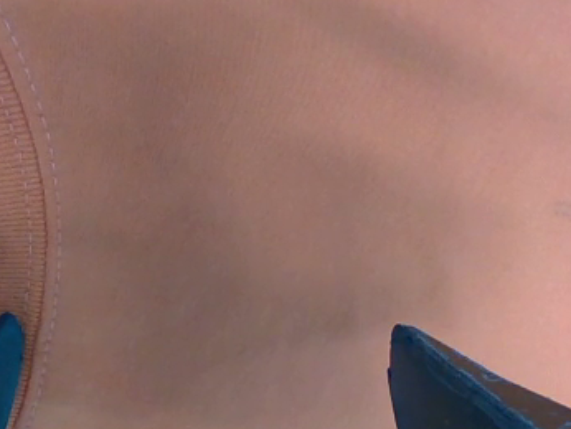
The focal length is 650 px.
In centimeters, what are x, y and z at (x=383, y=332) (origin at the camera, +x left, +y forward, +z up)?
(-2.8, 18.7, -3.4)

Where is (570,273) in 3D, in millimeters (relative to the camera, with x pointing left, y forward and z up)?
(-88, 207, -18)

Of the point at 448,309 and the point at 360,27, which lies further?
the point at 448,309

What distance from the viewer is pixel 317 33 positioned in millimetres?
151

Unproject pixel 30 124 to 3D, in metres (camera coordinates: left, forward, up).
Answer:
(0.054, 0.133, 0.019)

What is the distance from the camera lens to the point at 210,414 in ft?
0.571

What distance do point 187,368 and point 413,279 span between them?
6.8cm

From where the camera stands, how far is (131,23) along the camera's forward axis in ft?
0.443

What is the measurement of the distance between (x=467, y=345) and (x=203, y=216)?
0.097 m

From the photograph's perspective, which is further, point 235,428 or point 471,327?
point 471,327

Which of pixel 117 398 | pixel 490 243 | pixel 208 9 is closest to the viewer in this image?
pixel 208 9

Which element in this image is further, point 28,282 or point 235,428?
point 235,428

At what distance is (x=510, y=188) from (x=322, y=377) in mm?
75

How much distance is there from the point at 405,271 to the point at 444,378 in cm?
7.2

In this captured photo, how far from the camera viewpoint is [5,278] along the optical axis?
141 millimetres

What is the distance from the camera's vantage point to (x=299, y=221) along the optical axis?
0.165 metres

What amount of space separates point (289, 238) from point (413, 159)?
38 millimetres

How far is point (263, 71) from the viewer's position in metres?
0.149

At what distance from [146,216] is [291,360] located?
6.0 cm

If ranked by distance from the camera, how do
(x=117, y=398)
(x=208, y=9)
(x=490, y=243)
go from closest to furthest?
(x=208, y=9), (x=117, y=398), (x=490, y=243)

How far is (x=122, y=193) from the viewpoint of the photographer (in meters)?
0.146

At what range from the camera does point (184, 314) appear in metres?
0.161

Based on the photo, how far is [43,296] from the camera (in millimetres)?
146
